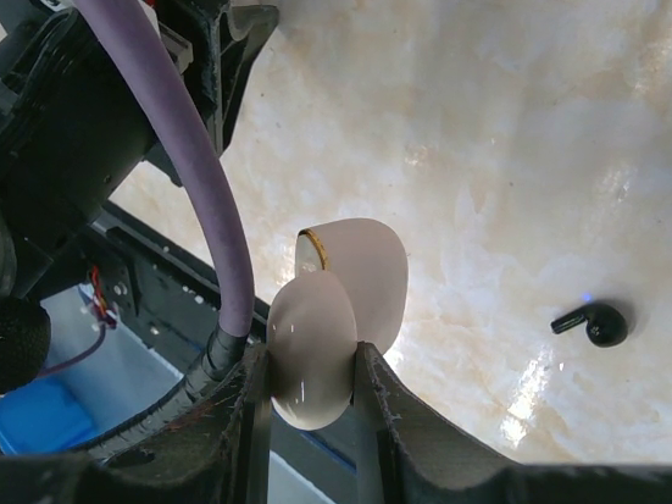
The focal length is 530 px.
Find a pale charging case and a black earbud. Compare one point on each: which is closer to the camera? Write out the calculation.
Pale charging case: pixel (353, 266), depth: about 14.3 cm
Black earbud: pixel (600, 324), depth: about 21.0 cm
Comparison: 14.3 < 21.0
Closer to the camera: pale charging case
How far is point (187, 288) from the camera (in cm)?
45.3
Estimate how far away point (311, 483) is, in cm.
44.4
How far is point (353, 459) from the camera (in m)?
0.39
